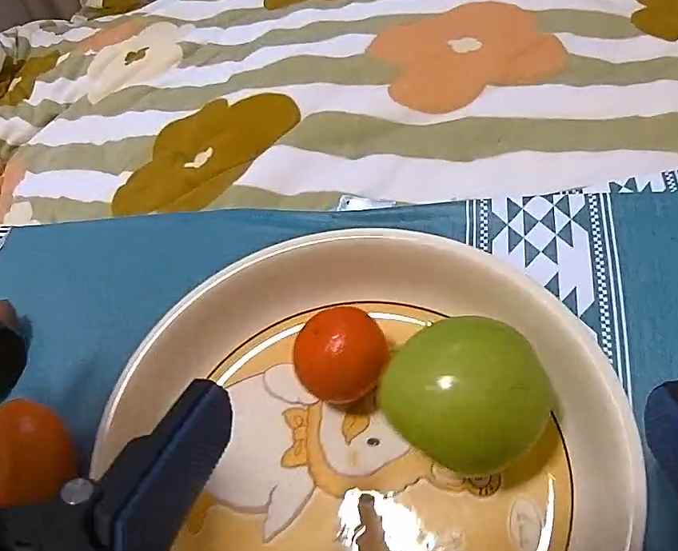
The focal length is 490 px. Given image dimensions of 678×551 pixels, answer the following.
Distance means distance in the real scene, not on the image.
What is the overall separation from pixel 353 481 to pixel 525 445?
0.227 feet

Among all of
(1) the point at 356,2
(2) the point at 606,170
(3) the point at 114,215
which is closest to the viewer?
(2) the point at 606,170

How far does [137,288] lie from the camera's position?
27.2cm

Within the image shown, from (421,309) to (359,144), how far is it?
0.416 m

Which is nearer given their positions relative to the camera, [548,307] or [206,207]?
[548,307]

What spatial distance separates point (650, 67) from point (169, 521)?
0.676 meters

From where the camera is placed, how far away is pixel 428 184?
0.514 metres

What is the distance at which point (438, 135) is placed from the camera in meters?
0.551

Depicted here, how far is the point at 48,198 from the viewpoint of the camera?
0.750m

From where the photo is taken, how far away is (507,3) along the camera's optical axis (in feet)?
2.171

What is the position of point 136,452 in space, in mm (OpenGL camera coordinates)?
(-39, -33, -83)

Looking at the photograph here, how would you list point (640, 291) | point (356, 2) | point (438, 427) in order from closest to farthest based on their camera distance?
point (438, 427) → point (640, 291) → point (356, 2)

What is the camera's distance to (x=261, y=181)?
56.2 centimetres

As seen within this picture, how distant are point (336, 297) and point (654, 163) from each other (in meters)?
0.399

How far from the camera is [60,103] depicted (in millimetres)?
939

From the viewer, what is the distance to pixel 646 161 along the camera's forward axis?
16.66 inches

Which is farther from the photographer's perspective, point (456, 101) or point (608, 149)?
point (456, 101)

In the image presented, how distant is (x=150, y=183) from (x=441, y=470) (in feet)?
2.043

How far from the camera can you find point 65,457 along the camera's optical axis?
0.641 ft

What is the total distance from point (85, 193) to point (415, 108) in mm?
532

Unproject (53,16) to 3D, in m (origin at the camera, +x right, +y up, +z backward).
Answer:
(-1.100, 0.892, -1.393)

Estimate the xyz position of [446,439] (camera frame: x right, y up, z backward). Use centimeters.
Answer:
(2.9, -4.6, -13.0)

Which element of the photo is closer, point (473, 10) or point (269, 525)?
point (269, 525)
